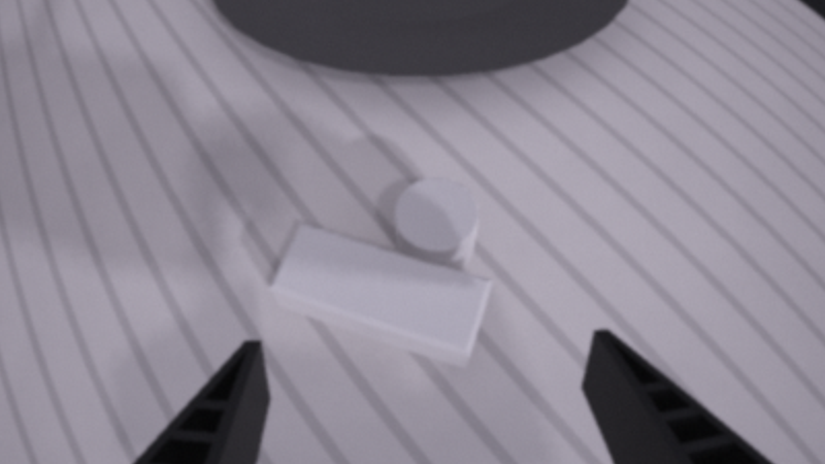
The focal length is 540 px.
Prompt: distance left right from fingers to the block (cm)? No need to be exact. Write numbers in words.
Response: one centimetre to the left

Prompt: distance left right from fingers to the surface at (x=143, y=366) (cm)? No need to be exact. Write numbers in words.
Response: nine centimetres to the left

Prompt: distance left right from fingers to the surface at (x=529, y=454) (cm)? No need to be exact. Write numbers in words.
Response: three centimetres to the right

Prompt: How far does the hand need to go straight ahead to be even with the cylinder (cm)? No need to be exact. Write numbers in words.
Response: six centimetres

Prompt: Relative to the gripper's current aim, how far over and up or down is the cylinder (cm)? No need to be exact. Write numbers in words.
Response: one centimetre to the right / one centimetre up

Prompt: For the gripper to line up with the surface at (x=529, y=454), what vertical move in the end effector's frame is needed (cm)? No need to be exact. Write numbers in words.
Response: five centimetres down

